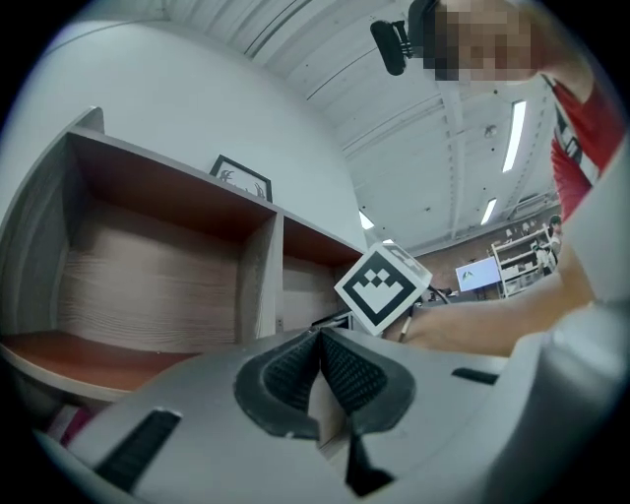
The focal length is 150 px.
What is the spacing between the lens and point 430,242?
4.145 metres

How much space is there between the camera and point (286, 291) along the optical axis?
0.329m

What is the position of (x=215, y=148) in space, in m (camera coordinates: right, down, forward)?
(-0.256, -0.263, 0.290)

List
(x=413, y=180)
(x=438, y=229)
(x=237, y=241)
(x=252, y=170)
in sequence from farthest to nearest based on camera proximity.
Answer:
(x=438, y=229) → (x=413, y=180) → (x=252, y=170) → (x=237, y=241)

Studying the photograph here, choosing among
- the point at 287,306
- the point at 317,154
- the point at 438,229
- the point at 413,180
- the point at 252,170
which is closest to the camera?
the point at 287,306

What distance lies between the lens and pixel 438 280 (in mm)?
3833

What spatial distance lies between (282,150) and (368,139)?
1556 millimetres

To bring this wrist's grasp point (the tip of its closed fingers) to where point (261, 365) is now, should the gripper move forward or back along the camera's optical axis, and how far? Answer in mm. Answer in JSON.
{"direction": "back", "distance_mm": 55}

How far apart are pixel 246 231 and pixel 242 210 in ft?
0.199

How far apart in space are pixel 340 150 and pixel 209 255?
1294 mm

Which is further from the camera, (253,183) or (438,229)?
(438,229)

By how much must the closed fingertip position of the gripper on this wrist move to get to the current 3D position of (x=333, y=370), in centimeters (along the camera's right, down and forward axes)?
(0.4, 3.0, -2.4)

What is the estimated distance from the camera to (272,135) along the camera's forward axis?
483 millimetres

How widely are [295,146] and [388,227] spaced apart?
11.200 ft

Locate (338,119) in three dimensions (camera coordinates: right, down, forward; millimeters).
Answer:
(239, -1399, 1261)

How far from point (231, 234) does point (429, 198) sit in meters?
3.356

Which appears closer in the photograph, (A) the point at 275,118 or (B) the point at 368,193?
(A) the point at 275,118

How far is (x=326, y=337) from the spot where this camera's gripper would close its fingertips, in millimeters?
15

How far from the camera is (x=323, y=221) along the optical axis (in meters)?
0.544

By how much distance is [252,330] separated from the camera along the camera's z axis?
0.598 feet

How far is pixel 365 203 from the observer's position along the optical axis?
8.456 ft

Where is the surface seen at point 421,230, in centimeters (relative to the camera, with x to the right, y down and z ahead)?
(293.7, -56.3, 358.1)

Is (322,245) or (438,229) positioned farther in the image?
(438,229)

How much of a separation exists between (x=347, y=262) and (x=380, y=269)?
12.46 inches

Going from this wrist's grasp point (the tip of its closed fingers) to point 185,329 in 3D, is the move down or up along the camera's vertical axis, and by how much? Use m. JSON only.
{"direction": "down", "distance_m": 0.063}

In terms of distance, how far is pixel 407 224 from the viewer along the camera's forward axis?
3.295 meters

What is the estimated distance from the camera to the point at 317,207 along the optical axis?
549 millimetres
